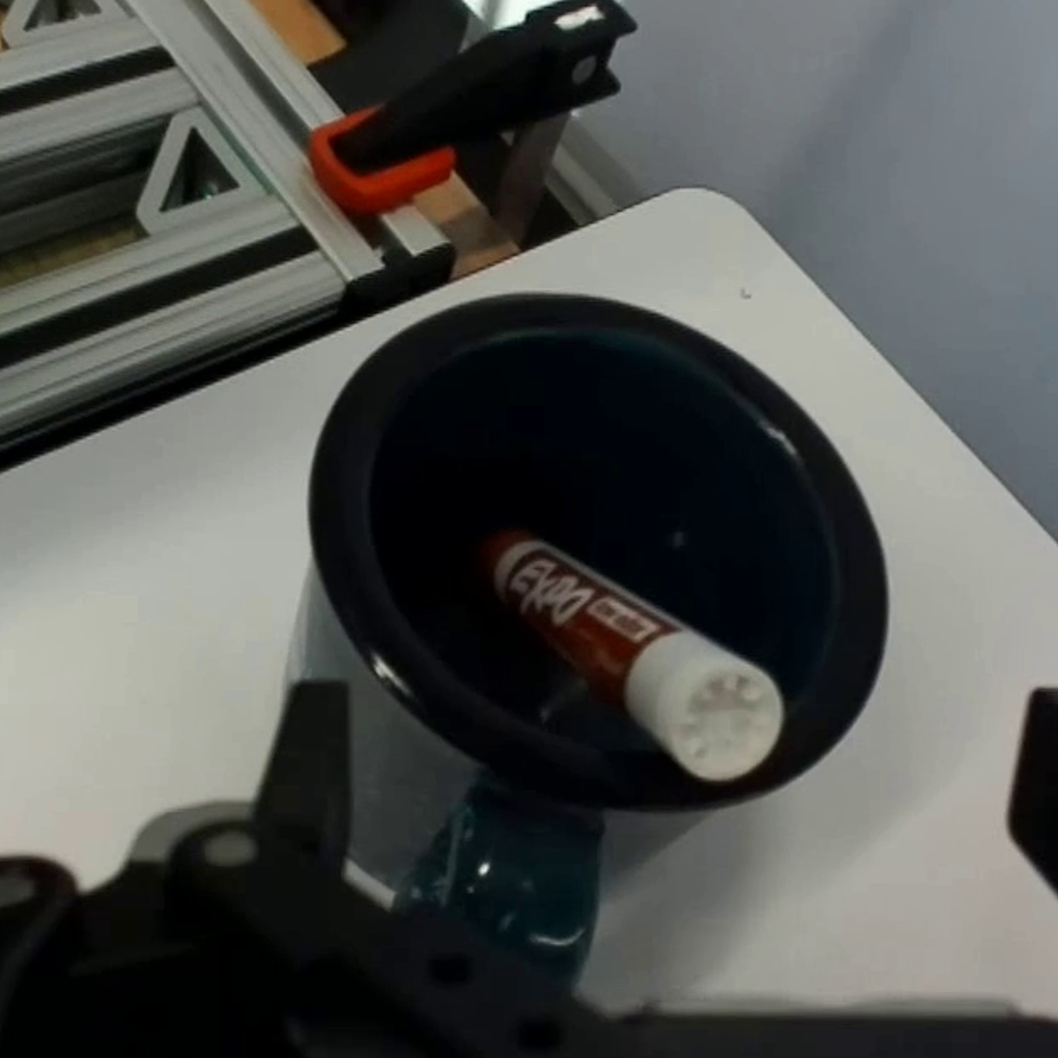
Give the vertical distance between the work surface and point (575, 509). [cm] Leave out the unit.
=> 4.2
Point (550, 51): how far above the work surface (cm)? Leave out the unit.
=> 3.0
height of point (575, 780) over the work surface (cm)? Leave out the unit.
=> 9.2
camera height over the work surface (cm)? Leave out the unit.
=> 26.4
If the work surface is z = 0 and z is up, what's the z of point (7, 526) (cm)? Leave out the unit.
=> 0.0
